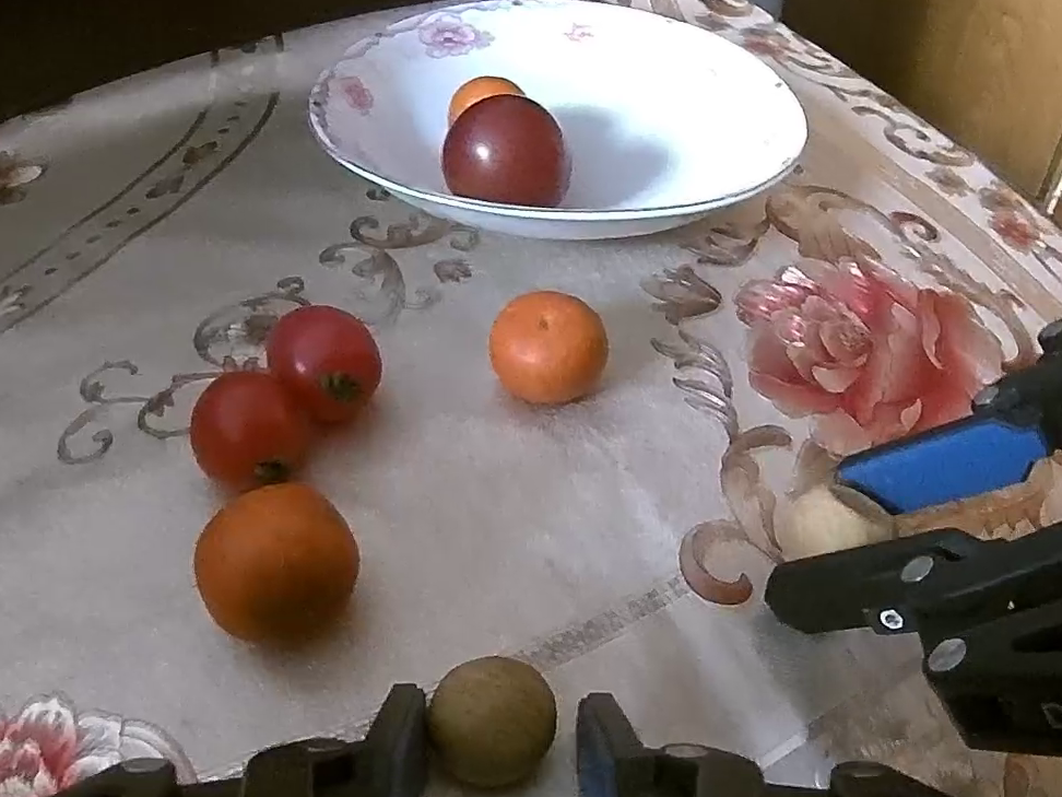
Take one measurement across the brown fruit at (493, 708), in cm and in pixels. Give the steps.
Real size ≈ 2.6 cm
Endpoints: (493, 656), (493, 793)
Size in the image = 793 - 656 = 137 px
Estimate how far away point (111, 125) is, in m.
0.285
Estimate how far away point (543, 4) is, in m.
0.296
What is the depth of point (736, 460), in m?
0.198
